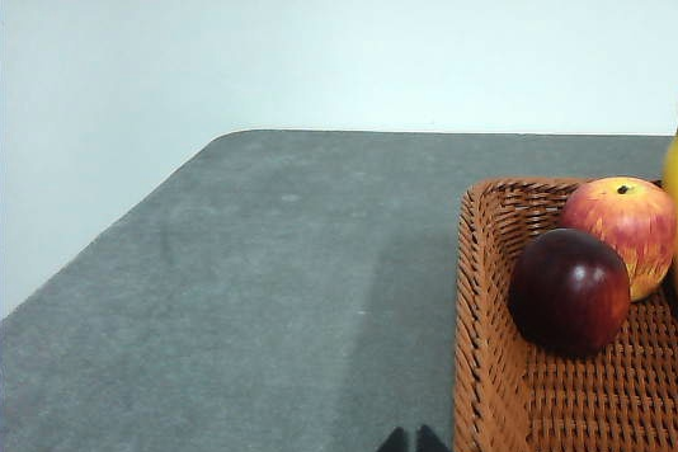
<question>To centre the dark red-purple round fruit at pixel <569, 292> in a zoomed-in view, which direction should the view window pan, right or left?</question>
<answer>right</answer>
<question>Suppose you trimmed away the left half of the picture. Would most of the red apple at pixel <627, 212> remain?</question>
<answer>yes</answer>
